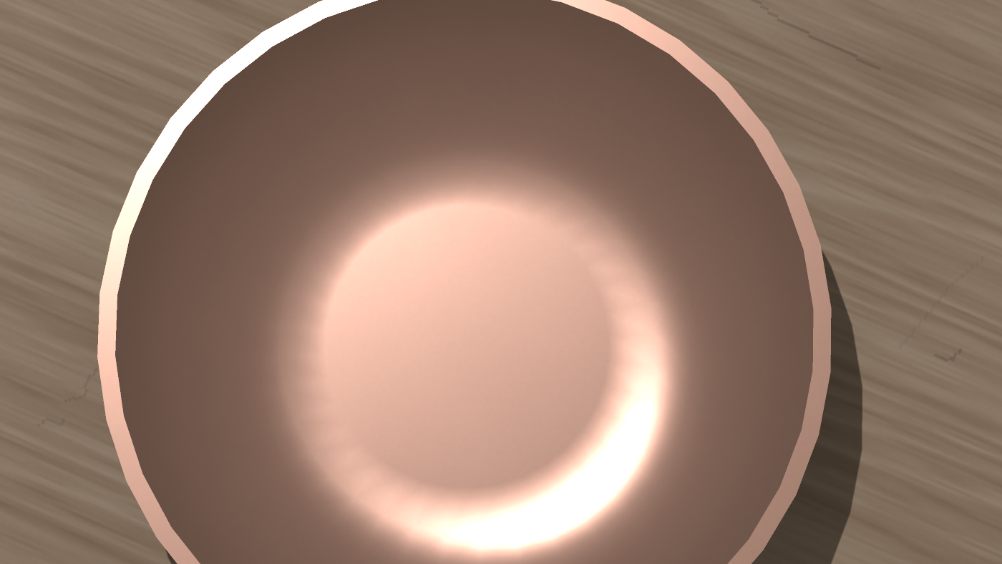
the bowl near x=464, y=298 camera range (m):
0.59
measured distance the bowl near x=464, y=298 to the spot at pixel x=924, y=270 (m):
0.08
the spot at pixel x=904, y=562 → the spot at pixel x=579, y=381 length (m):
0.06
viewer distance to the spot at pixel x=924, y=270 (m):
0.59
